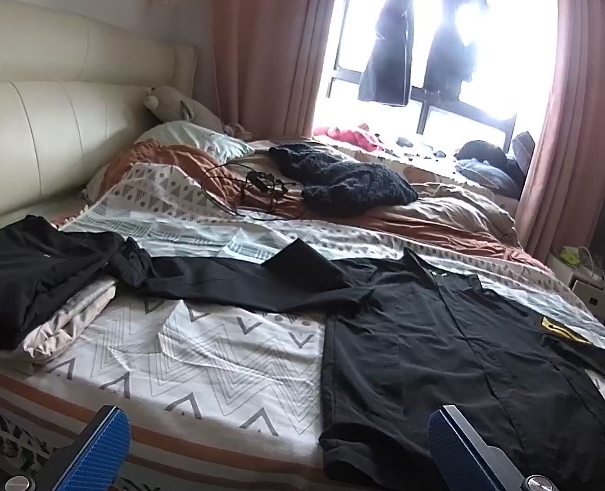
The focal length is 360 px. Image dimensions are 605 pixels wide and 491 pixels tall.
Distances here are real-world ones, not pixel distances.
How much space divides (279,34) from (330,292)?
1.624 metres

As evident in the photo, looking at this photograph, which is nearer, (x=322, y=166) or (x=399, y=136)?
(x=322, y=166)

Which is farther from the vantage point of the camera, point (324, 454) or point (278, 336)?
point (278, 336)

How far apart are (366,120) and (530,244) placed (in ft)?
4.472

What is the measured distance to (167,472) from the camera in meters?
0.298

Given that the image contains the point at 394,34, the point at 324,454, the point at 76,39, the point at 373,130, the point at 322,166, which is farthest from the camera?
the point at 373,130

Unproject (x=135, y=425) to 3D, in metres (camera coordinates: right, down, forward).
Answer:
(-0.170, 0.180, 0.304)

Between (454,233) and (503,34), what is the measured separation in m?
2.331

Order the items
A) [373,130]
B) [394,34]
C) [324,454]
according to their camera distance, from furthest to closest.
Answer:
[373,130] > [394,34] > [324,454]

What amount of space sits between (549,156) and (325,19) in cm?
140.9

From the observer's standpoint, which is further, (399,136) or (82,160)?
(399,136)

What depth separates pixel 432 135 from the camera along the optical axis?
2.747 metres

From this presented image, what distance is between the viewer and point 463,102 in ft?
8.495

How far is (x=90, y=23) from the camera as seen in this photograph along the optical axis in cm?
96.5

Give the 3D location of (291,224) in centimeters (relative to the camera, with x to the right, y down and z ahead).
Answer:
(-3.4, -6.3, 108.1)

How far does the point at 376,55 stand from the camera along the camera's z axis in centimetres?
203.6

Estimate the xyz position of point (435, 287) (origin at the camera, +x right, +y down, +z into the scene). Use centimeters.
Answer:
(32.5, 9.5, 82.7)

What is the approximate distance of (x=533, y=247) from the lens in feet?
5.922

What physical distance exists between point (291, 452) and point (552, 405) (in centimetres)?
44.0

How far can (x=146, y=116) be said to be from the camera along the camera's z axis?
4.610 feet

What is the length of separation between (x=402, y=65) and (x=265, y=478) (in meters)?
2.367

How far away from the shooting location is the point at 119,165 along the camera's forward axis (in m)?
1.054

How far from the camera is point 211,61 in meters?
1.793
